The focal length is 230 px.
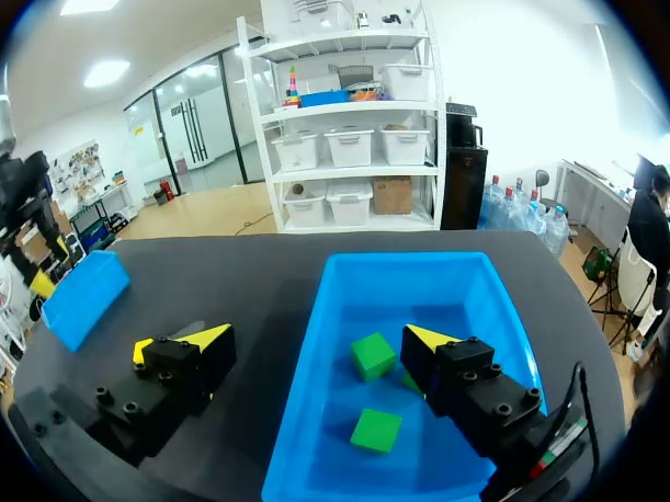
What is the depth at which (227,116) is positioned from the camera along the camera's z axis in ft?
8.636

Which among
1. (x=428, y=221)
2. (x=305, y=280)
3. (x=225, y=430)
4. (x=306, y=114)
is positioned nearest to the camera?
(x=225, y=430)

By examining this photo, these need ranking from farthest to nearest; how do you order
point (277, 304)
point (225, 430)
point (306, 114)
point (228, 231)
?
point (228, 231) > point (306, 114) > point (277, 304) > point (225, 430)

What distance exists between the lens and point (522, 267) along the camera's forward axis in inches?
10.99

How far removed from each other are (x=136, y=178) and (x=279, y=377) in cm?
479.8

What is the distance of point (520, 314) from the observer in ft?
0.710

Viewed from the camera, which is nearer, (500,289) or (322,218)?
(500,289)

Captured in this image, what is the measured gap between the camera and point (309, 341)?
0.503 ft

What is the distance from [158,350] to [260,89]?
1.951 m

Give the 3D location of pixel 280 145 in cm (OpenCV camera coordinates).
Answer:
(-33.7, -65.9, 130.9)

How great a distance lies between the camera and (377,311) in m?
0.252

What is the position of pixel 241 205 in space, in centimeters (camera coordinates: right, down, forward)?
(-106.3, -52.1, 247.0)

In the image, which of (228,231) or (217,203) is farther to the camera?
(217,203)

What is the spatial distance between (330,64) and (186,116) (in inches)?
106.12

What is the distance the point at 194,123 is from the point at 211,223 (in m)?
1.912

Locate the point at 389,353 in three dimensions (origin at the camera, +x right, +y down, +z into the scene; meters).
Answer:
(0.047, 0.087, 0.180)

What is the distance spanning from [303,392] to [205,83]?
12.463 feet

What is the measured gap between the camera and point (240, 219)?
216.9cm

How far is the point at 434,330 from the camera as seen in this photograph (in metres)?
0.221

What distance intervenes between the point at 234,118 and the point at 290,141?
2141 millimetres

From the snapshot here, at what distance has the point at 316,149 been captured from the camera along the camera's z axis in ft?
4.416

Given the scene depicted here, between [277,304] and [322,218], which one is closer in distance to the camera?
[277,304]

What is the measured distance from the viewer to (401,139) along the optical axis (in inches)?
46.78
